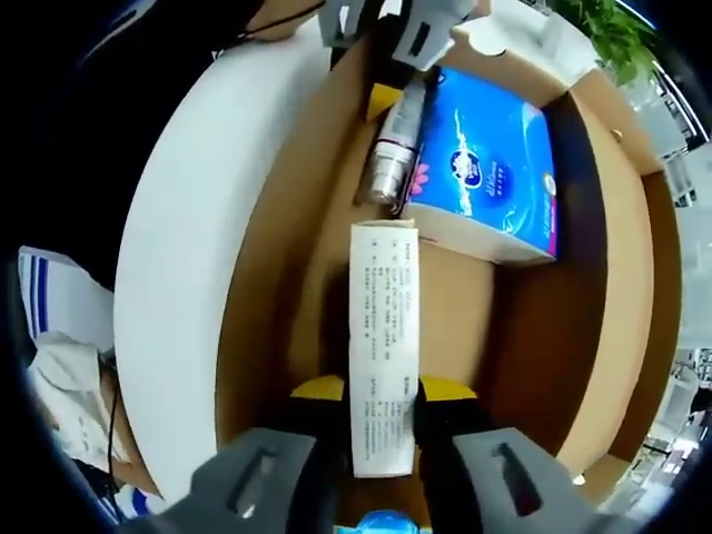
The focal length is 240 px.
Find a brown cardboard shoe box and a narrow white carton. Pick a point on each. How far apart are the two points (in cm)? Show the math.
Brown cardboard shoe box: pixel (562, 344), depth ≈ 9.2 cm
Narrow white carton: pixel (384, 275), depth ≈ 8.8 cm
Difference in the image plane ≈ 10.6 cm
Depth difference = 9.2 - 8.8 = 0.4 cm
Straight-line distance = √(difference in the image plane² + depth difference²) = √(10.6² + 0.4²) = 10.6 cm
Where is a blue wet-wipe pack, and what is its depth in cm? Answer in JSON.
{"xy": [481, 203], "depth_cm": 10.4}
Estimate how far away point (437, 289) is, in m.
0.158
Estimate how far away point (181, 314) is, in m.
0.144
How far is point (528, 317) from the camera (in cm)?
12.8
